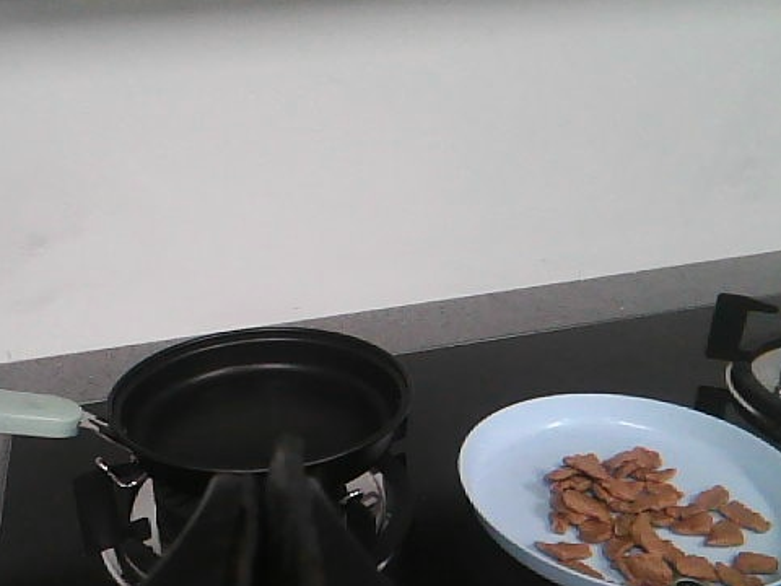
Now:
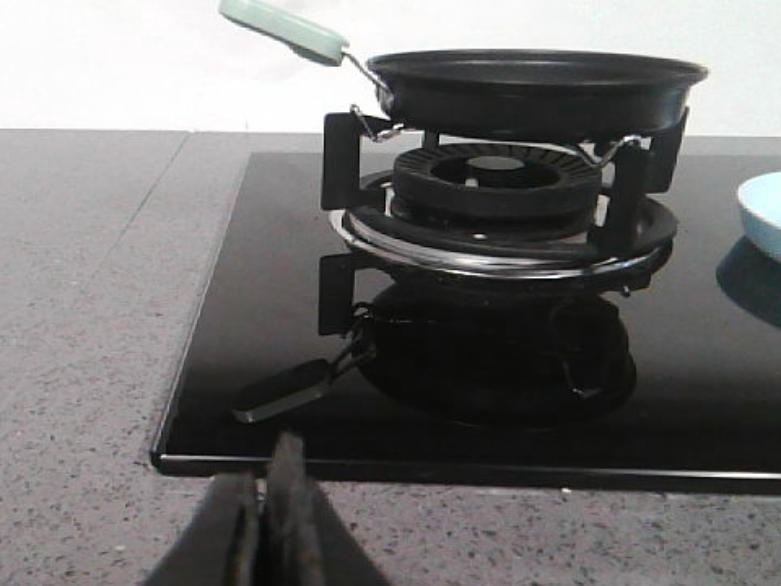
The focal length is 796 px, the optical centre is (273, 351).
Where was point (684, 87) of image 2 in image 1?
[391, 428]
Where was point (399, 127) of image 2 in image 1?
[145, 477]
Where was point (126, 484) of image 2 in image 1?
out of view
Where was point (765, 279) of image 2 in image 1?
[489, 563]
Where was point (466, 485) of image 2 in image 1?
out of view
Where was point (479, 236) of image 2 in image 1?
hidden
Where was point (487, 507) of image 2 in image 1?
out of view
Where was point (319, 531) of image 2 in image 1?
on the gripper
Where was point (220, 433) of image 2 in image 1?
out of view
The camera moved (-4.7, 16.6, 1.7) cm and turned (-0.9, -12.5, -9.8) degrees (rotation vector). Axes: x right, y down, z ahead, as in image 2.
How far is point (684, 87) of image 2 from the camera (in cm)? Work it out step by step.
In image 1: (391, 428)
Lens distortion: small
Corrected for the turn = (391, 428) rotated by (0.9, 12.5, 9.8) degrees = (561, 455)
Parallax in y = 455 − 87 = 368 px
Pixels from centre = 455 − 351 = 104 px
Depth = (focal length × move down − pixels from centre × move ahead) / parallax = (796 × 16.6 − 104 × 1.7) / 368 = (13213.6 − 176.8) / 368 = 13036.8 / 368 = 35.4 cm
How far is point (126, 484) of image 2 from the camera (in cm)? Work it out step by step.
In image 1: out of view, so can't triangulate
Depth ≈ 24.4 cm
